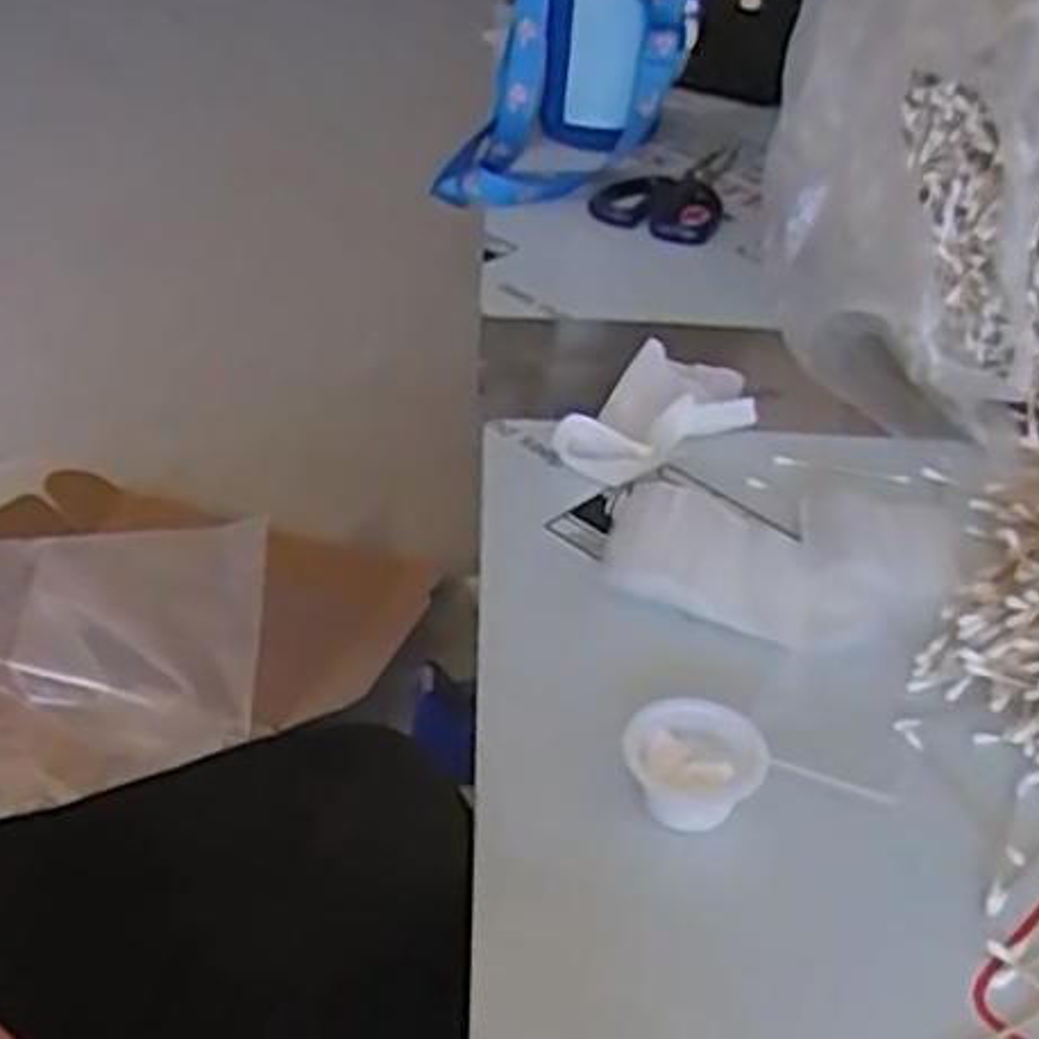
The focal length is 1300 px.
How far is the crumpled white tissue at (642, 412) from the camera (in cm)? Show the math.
Edge pixels: (557, 455), (740, 373)
True size across the line of sight ≈ 11.0 cm
Size in the image = √((740 - 557)² + (455 - 373)²) = 201 px
Distance = focal length × true size / size in the image = 1300 × 11.0 / 201 = 71.1 cm
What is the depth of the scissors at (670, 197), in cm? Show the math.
Edge pixels: (587, 203), (737, 157)
True size across the line of sight ≈ 11.7 cm
Size in the image = √((737 - 587)² + (203 - 157)²) = 157 px
Distance = focal length × true size / size in the image = 1300 × 11.7 / 157 = 96.9 cm
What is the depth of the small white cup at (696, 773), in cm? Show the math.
Edge pixels: (625, 763), (770, 763)
True size across the line of sight ≈ 5.7 cm
Size in the image = 770 - 625 = 145 px
Distance = focal length × true size / size in the image = 1300 × 5.7 / 145 = 51.1 cm
